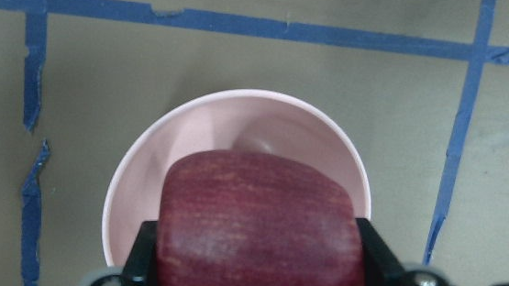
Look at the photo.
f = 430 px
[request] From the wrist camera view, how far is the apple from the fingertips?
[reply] 1.5 inches.
